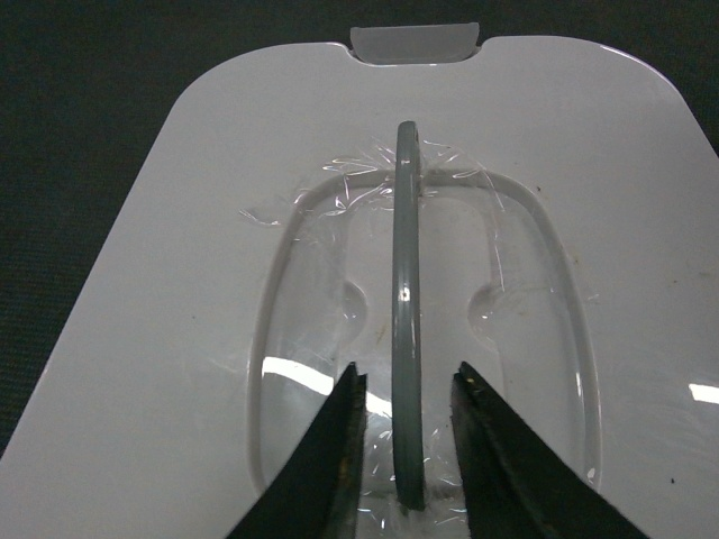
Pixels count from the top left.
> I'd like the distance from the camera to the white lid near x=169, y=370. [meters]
Approximately 0.139 meters
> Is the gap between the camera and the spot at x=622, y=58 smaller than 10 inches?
Yes
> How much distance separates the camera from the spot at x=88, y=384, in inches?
Approximately 5.4 inches
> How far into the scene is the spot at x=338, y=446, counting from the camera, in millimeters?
Approximately 73 millimeters
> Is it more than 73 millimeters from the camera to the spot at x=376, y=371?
Yes
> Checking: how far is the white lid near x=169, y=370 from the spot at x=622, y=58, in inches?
Approximately 8.8 inches
